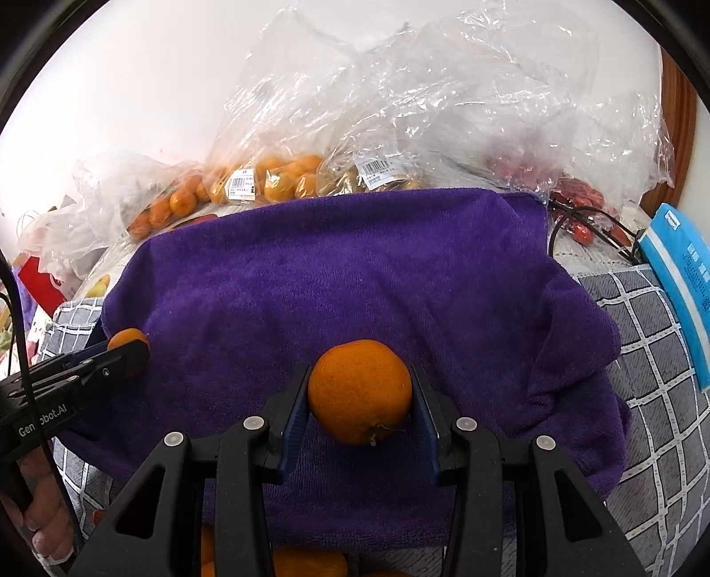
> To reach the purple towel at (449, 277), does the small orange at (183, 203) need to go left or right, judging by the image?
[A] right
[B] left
A
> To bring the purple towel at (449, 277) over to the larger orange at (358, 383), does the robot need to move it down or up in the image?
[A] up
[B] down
B
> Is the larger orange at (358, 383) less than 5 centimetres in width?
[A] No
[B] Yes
B
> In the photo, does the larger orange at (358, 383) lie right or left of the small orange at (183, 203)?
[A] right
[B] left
A
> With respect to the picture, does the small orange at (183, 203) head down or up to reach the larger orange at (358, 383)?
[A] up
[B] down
B
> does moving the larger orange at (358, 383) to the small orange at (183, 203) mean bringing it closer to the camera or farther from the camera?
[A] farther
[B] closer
A
